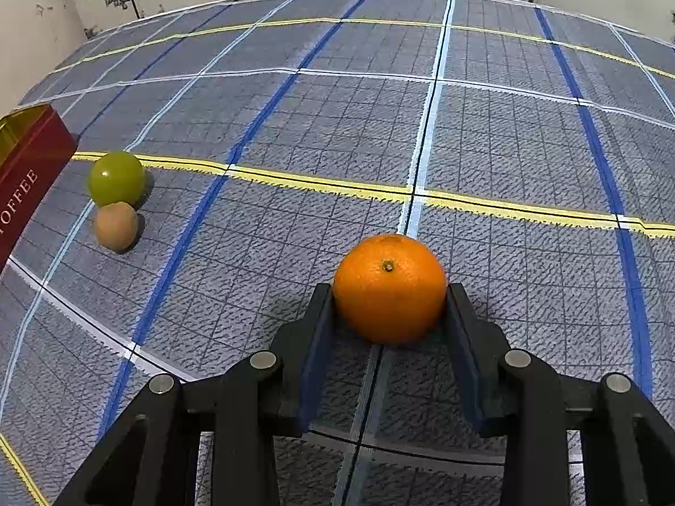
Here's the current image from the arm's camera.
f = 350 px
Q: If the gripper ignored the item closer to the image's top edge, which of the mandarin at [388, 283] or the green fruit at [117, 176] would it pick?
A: The mandarin
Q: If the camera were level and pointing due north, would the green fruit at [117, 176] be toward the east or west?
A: West
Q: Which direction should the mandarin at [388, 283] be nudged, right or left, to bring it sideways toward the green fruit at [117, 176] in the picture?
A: Left
